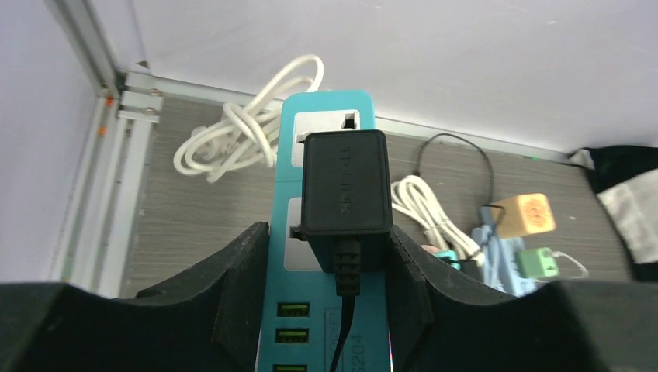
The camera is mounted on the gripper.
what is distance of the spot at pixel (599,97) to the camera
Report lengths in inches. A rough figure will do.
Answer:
roughly 19 inches
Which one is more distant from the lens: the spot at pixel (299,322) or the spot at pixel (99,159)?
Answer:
the spot at pixel (99,159)
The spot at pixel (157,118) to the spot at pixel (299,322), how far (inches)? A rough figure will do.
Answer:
roughly 16 inches
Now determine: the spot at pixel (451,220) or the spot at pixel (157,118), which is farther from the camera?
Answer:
the spot at pixel (451,220)
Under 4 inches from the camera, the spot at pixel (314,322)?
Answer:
no
